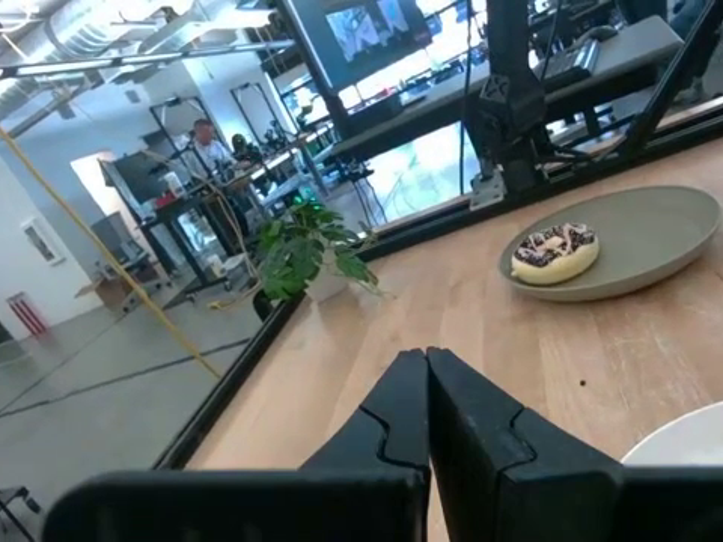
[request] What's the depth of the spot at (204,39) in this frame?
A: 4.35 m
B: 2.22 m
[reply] A
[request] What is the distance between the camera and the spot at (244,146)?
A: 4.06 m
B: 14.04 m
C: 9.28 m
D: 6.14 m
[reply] A
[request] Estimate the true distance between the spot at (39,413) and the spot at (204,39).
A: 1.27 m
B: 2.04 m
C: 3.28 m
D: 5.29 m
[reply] C
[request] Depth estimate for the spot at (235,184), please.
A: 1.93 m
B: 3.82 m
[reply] B
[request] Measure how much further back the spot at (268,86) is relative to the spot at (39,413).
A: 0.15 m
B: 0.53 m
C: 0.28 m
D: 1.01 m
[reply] D
